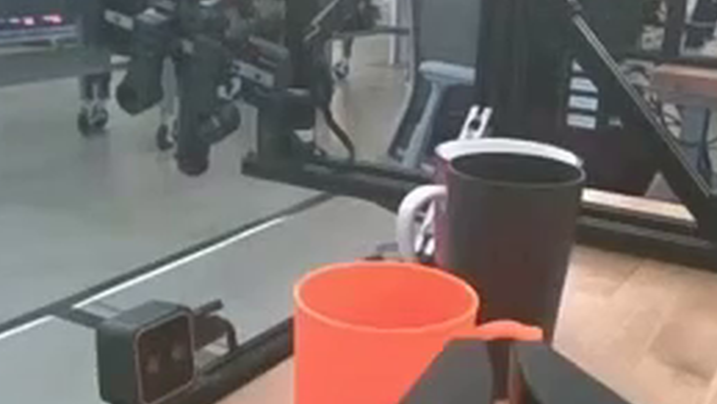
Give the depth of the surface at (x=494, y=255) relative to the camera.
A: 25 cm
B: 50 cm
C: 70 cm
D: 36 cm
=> B
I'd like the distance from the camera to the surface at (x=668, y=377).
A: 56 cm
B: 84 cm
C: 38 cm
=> A
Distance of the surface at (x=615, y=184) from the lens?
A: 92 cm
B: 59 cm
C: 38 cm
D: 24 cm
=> A
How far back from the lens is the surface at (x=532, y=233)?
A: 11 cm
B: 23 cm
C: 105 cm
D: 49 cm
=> D
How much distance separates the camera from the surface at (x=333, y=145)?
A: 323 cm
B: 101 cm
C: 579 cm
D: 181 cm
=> B
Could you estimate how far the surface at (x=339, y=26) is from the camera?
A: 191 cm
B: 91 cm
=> B
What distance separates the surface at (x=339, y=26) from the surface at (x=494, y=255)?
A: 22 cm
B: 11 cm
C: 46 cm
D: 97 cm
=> C
